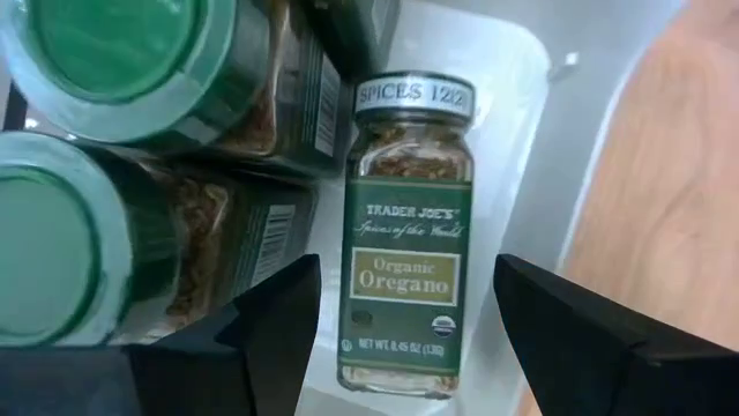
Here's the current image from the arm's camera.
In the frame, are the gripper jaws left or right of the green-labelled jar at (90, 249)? right
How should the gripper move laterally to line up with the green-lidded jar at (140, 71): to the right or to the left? left
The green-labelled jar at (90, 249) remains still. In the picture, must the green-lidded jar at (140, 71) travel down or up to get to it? down
